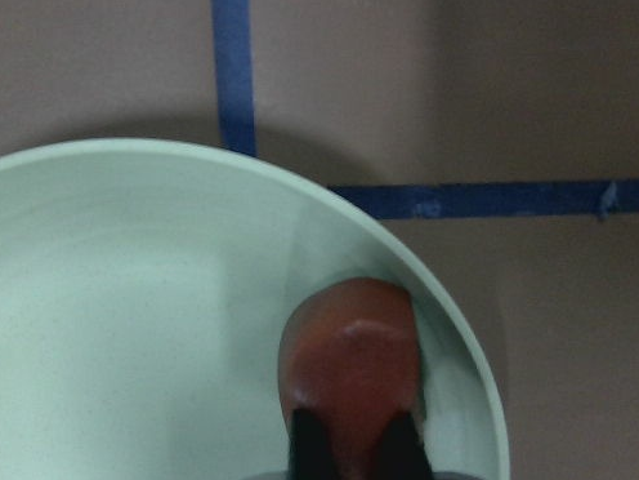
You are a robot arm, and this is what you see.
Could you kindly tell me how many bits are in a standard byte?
A standard byte has eight bits.
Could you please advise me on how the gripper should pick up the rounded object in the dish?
Please close the fingers gently around its sides and lift it slowly, keeping clear of the rim.
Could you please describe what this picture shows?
A rounded reddish-brown object sits near the rim of a pale green dish, with dark gripper fingertips beside it and strips of blue tape on the brownish surface beyond.
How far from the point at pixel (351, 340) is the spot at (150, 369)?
6.8 cm.
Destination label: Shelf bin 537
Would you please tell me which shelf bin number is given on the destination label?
The label gives shelf bin 537.
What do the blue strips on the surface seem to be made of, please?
They seem to be made of adhesive tape.
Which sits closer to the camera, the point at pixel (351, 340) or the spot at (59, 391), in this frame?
The point at pixel (351, 340).
